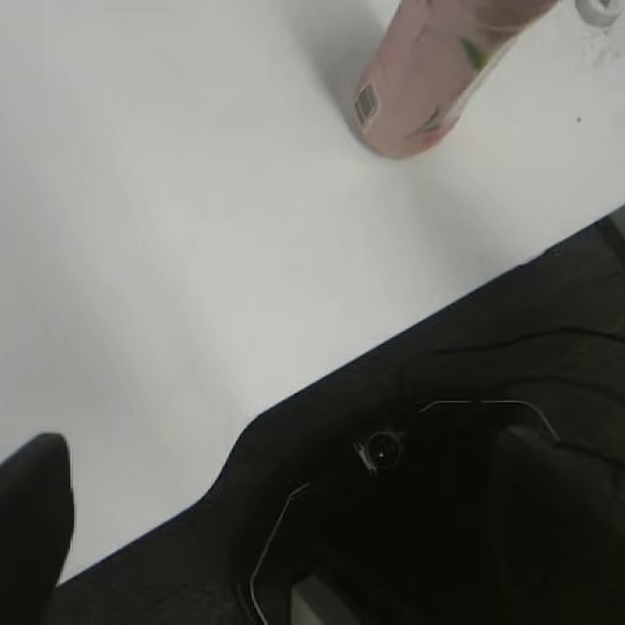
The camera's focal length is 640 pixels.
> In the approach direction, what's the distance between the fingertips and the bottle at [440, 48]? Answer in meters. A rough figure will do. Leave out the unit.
0.24
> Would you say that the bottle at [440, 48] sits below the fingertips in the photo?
no
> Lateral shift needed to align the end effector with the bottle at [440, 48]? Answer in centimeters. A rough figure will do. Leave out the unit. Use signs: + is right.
+8
